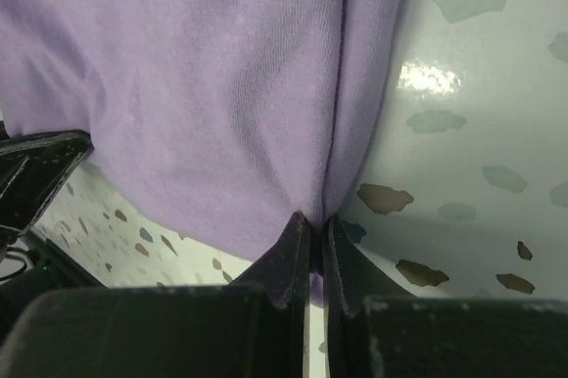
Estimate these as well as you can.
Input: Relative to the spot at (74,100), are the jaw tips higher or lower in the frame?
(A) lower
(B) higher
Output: A
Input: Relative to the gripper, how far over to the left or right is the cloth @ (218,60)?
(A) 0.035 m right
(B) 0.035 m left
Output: B
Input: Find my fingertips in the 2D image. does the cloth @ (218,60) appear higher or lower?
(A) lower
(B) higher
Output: B
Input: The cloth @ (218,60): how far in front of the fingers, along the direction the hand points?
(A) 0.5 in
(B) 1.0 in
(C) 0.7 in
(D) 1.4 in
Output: D
